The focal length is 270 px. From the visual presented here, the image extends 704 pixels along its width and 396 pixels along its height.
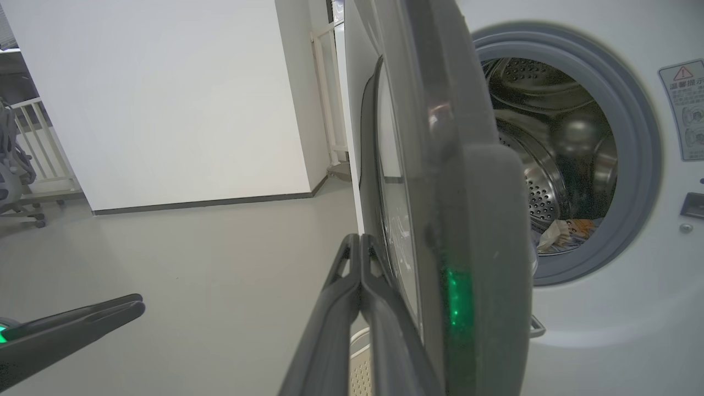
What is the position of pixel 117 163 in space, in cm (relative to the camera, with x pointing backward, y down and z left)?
(-166.8, -22.4, 149.2)

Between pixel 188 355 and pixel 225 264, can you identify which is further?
pixel 225 264

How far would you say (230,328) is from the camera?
2.371 feet

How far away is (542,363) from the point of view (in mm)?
332

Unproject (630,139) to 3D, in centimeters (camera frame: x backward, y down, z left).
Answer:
(-21.7, -5.0, -23.6)

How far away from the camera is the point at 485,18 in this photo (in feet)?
0.818

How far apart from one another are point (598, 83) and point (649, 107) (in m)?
0.042

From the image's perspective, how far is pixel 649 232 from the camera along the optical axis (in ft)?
0.744

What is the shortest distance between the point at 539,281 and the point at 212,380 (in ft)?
2.190

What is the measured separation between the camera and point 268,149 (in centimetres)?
151.7

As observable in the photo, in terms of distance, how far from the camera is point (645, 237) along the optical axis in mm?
230

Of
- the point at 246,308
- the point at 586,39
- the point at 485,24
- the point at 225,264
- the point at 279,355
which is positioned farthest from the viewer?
the point at 225,264

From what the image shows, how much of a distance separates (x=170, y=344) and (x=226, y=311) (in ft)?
0.505

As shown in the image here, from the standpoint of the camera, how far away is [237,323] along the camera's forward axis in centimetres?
73.9

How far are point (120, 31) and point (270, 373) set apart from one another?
73.70 inches

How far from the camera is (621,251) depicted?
0.249 meters

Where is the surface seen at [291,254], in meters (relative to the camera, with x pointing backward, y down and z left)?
(-1.064, 0.223, 0.236)

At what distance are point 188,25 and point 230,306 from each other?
1.398 meters

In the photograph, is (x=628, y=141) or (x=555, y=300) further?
(x=555, y=300)

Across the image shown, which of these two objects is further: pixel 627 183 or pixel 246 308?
pixel 246 308

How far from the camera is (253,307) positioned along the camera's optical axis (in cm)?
79.6

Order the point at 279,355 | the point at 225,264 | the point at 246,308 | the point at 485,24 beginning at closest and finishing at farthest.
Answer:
the point at 485,24, the point at 279,355, the point at 246,308, the point at 225,264

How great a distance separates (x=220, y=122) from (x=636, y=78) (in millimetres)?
1622
